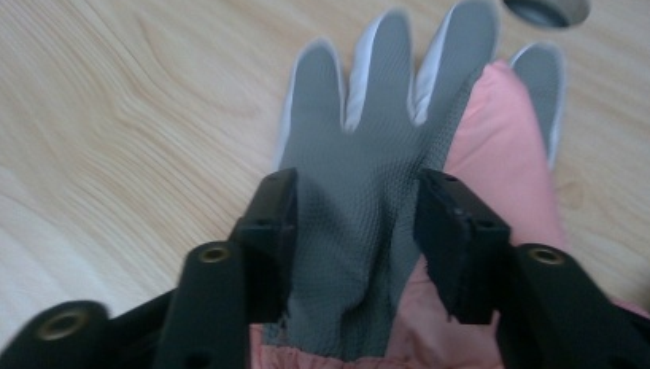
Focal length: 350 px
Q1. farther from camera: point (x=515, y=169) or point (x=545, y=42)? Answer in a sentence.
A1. I'd go with point (x=545, y=42).

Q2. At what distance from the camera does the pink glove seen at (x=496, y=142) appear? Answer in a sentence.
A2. It's roughly 10.5 centimeters from the lens.

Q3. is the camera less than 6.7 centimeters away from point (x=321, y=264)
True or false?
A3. False

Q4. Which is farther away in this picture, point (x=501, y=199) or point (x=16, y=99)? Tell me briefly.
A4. Point (x=16, y=99).

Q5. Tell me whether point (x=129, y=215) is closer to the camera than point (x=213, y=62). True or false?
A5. True

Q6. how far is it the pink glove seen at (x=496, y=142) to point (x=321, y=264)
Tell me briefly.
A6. Best guess: 6.5 centimeters.

